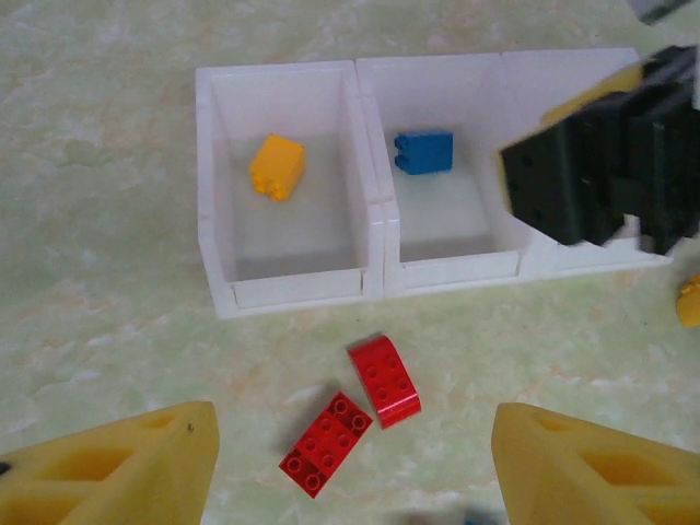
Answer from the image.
[request] If I put my fingers on the right side of the yellow-orange lego near (278, 166), from the camera's view, are they between the yellow-orange lego near (278, 166) and the blue lego near (427, 152)?
[reply] yes
[request] If I rotate the picture 90 degrees clockwise, is the gripper above or below the blue lego near (427, 152)?
[reply] above
